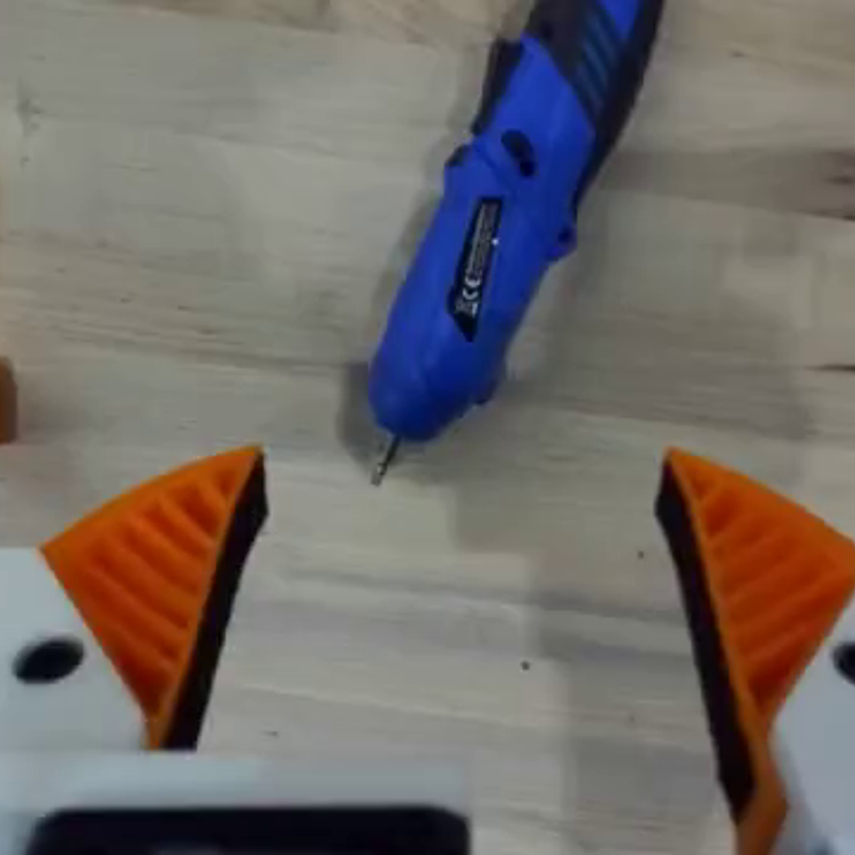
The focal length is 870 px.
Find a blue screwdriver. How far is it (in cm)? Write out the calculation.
Pixel: (571, 70)
Opposite edges: (438, 210), (560, 258)
Apparent size = sqrt((560 - 438)**2 + (258 - 210)**2) = 131 px
Real size ~ 4.9 cm
Depth = focal length * real size / apparent size = 870 * 4.9 / 131 = 32.5 cm
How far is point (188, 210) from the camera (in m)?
0.361
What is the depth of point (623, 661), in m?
0.380
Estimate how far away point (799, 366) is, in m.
0.359
